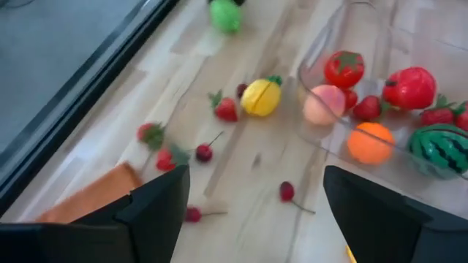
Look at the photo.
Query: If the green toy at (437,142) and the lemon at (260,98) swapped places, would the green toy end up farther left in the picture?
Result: Yes.
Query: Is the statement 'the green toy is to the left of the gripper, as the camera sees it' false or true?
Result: False.
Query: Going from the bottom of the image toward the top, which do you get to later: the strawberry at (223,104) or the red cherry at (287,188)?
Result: The strawberry.
